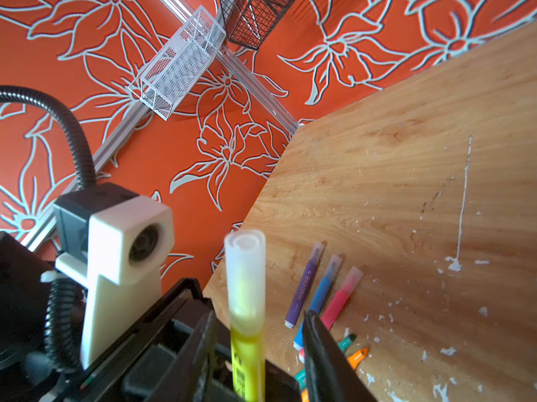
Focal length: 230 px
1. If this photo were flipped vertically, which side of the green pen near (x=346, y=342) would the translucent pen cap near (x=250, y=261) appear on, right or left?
left
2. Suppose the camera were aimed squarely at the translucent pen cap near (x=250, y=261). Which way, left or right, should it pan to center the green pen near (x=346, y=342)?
right
